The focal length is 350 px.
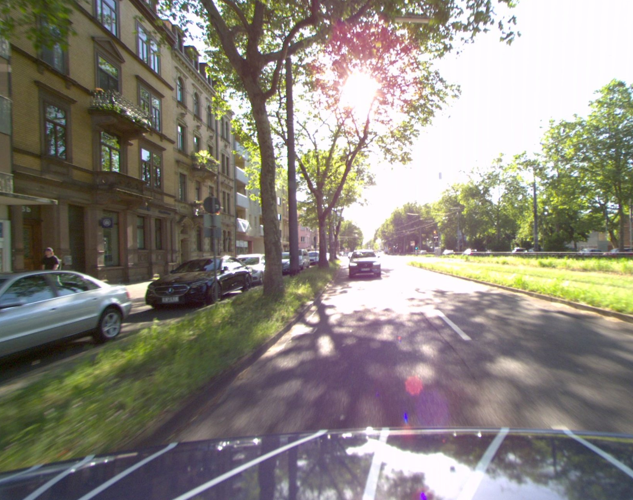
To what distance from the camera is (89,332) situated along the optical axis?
7023mm

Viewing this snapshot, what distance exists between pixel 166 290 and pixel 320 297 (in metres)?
4.71

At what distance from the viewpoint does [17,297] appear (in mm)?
6394

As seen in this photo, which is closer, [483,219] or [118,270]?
[118,270]

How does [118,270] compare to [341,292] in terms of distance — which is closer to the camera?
[341,292]

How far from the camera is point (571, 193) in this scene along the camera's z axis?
102 feet

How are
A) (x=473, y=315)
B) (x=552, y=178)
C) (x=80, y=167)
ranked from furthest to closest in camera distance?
(x=552, y=178) → (x=80, y=167) → (x=473, y=315)

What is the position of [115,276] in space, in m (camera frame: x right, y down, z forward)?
(-10.15, 1.40, 21.16)

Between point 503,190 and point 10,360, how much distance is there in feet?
195

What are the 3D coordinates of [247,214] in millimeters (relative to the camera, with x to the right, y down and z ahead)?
(-7311, -4048, 43126)

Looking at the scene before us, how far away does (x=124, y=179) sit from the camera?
803 inches

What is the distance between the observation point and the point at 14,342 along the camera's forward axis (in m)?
5.65

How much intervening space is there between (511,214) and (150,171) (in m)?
50.4

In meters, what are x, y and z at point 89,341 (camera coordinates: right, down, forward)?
(-3.79, 1.59, 7.08)

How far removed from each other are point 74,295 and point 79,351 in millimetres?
1122

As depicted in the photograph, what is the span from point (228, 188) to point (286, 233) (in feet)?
93.1

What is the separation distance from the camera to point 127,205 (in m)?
21.9

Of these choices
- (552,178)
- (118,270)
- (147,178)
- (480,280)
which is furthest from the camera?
(552,178)

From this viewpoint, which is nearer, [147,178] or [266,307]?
[266,307]

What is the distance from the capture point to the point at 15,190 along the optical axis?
51.9 ft

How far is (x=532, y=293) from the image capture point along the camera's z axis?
30.9ft

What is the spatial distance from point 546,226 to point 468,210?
22292 mm

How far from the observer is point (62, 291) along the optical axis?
7.17 metres
